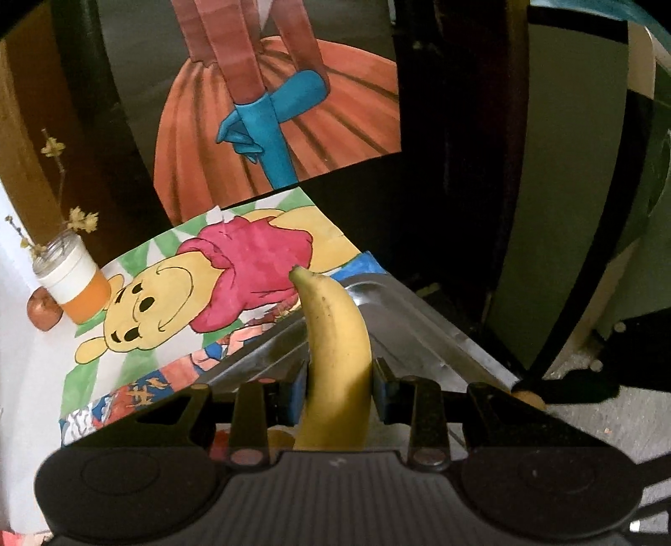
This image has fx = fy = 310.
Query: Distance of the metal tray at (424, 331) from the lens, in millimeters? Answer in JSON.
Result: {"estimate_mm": 219}
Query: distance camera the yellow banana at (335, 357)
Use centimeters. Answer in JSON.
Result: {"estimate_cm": 13.6}
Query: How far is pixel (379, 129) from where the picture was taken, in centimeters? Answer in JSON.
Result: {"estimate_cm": 68.2}
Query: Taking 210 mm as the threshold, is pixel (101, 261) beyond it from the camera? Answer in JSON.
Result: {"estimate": true}
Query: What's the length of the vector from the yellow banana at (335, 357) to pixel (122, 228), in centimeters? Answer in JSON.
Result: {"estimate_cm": 62.1}
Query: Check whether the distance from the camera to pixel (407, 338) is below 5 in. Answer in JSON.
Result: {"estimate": false}
